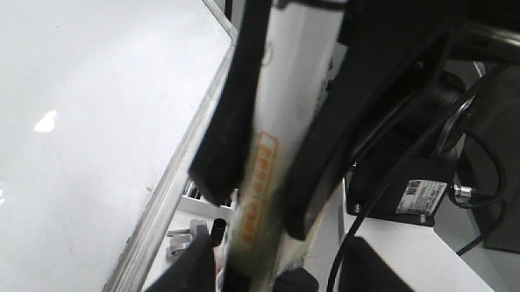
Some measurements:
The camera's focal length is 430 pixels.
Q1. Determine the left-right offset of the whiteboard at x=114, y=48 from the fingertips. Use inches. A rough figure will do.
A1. 5 left

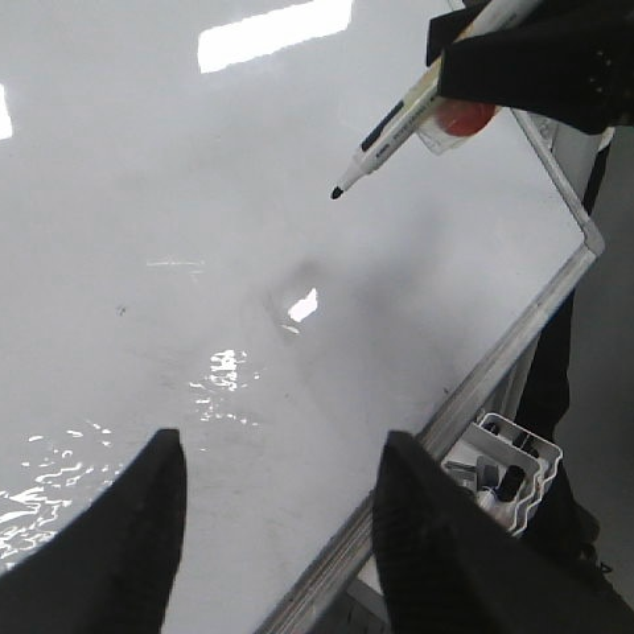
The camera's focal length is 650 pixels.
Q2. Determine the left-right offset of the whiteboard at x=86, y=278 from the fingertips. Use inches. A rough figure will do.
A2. 3 left

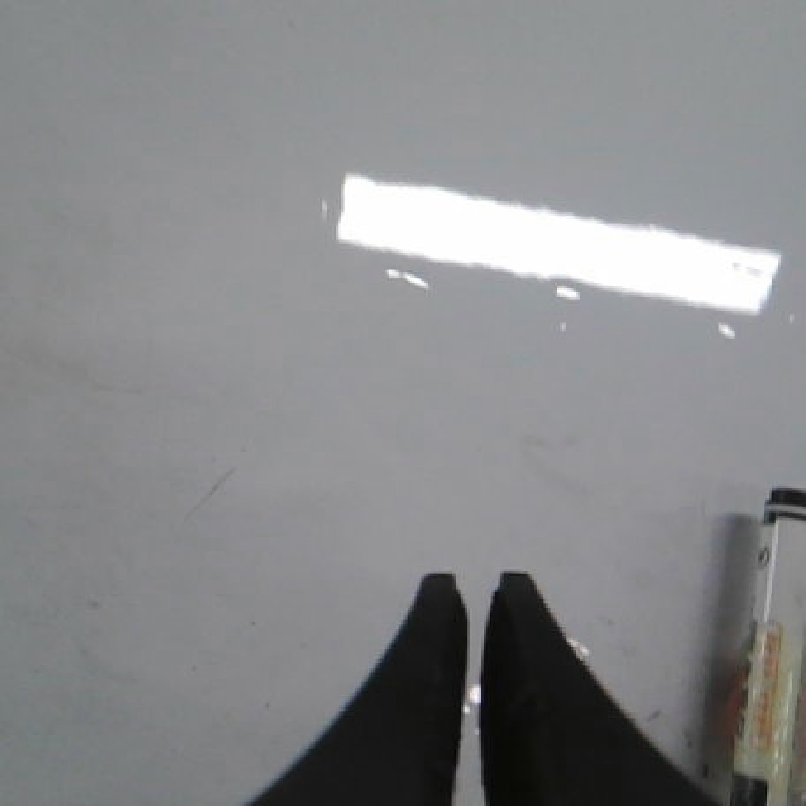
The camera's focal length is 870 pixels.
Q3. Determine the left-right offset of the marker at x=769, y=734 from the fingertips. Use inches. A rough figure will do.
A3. 3 right

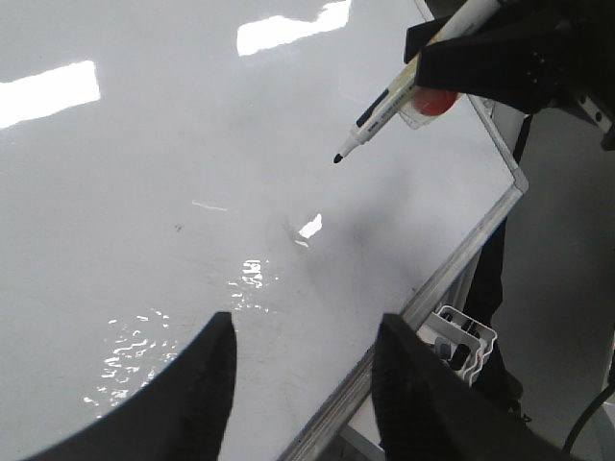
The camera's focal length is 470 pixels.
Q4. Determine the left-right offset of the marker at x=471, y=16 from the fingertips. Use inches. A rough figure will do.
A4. 3 right

